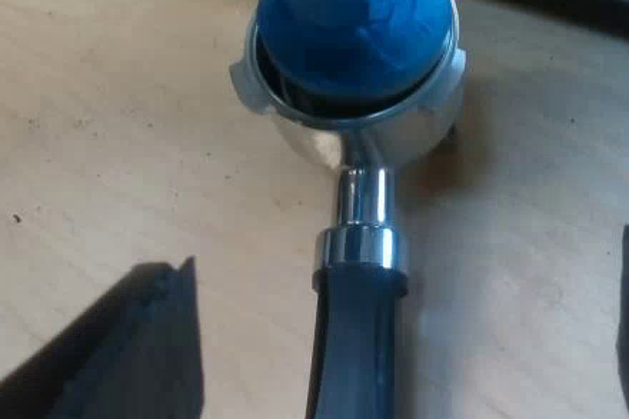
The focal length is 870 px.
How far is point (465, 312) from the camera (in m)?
0.256
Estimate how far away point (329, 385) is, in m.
0.216
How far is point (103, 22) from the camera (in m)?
0.352
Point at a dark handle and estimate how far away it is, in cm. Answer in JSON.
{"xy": [352, 376], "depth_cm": 21.6}
